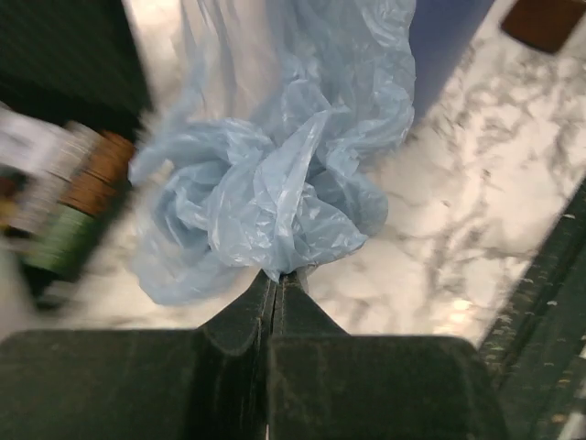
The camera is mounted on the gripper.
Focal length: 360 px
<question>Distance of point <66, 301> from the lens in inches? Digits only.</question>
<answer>15.2</answer>
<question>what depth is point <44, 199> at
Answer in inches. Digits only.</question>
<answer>15.4</answer>
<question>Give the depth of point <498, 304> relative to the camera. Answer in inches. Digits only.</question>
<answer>14.7</answer>
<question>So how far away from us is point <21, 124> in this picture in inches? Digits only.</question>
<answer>17.7</answer>
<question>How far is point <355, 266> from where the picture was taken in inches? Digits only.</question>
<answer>15.6</answer>
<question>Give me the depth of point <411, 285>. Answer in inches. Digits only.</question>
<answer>15.2</answer>
